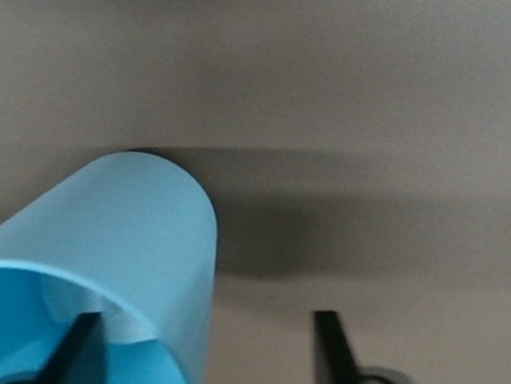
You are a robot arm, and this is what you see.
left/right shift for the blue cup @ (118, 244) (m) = 0.021 left
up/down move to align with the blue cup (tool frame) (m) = 0.036 up
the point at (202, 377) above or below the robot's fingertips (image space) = below
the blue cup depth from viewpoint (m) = 0.134
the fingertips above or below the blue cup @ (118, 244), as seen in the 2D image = below
